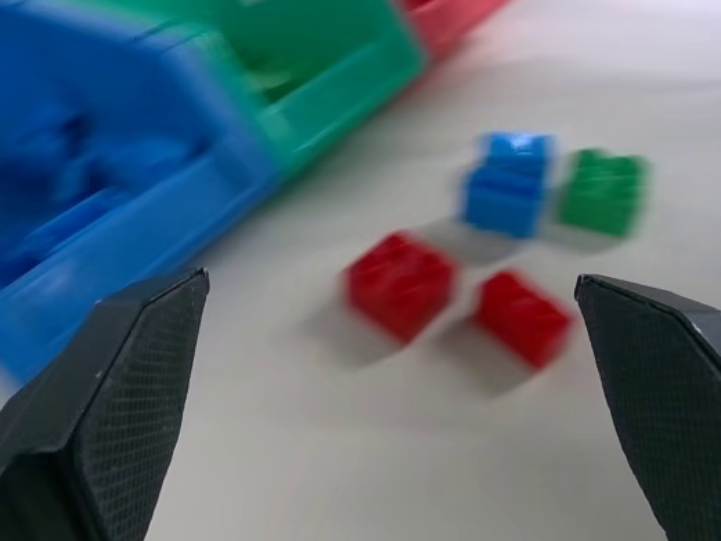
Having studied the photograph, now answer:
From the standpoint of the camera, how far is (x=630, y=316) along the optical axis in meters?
0.087

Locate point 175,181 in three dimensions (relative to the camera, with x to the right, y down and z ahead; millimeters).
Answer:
(-73, -35, 212)

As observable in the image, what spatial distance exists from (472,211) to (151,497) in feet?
0.661

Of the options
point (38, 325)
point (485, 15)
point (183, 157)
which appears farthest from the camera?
point (485, 15)

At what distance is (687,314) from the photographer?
0.249 ft

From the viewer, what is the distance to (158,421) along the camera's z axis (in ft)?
0.251

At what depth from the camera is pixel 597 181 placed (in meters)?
0.244

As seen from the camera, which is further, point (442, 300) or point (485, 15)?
point (485, 15)

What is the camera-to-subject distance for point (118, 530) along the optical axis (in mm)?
65

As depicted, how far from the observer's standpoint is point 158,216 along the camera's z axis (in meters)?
0.206

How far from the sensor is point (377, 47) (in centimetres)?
28.9

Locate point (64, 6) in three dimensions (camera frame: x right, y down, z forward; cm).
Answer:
(-14.0, -12.5, 25.0)

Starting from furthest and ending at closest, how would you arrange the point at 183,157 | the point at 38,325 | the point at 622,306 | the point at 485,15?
1. the point at 485,15
2. the point at 183,157
3. the point at 38,325
4. the point at 622,306

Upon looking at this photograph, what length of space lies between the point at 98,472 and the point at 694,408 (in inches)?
2.88

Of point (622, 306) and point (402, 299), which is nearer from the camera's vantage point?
point (622, 306)

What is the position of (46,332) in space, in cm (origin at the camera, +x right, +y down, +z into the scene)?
(-10.3, 2.0, 17.7)

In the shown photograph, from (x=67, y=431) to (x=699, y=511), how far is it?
76 millimetres

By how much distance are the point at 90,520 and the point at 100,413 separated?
0.012 m

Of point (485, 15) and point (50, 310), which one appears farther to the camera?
point (485, 15)

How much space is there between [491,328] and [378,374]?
0.047 metres

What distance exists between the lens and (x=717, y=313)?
77mm

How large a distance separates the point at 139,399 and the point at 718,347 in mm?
75

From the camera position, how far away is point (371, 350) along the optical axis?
0.212 meters
